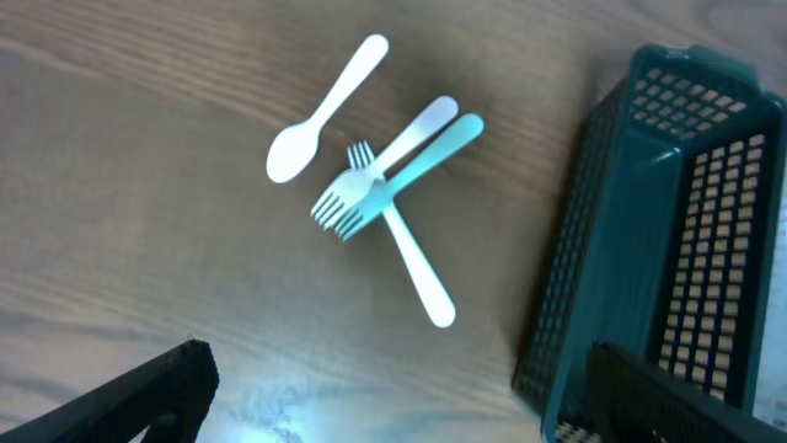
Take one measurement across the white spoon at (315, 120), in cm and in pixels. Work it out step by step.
Physical size ≈ 15.9 cm
Endpoints: (270, 176), (384, 38)
Apparent size = sqrt((384 - 270)^2 + (176 - 38)^2) = 179 px
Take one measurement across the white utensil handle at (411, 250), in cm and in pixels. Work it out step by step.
Physical size ≈ 10.7 cm
Endpoints: (389, 206), (449, 326)
Apparent size = sqrt((449 - 389)^2 + (326 - 206)^2) = 134 px
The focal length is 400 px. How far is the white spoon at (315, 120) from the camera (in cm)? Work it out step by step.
Depth = focal length * physical size / apparent size = 400 * 15.9 / 179 = 35.5 cm
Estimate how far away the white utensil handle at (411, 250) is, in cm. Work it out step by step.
Depth = focal length * physical size / apparent size = 400 * 10.7 / 134 = 31.9 cm
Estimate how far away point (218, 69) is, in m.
0.334
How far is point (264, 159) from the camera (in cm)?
32.5
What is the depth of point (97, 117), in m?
0.316
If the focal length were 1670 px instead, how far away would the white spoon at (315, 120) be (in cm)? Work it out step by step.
Depth = focal length * physical size / apparent size = 1670 * 15.9 / 179 = 148.3 cm
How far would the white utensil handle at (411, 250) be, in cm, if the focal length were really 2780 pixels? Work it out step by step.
Depth = focal length * physical size / apparent size = 2780 * 10.7 / 134 = 222.0 cm
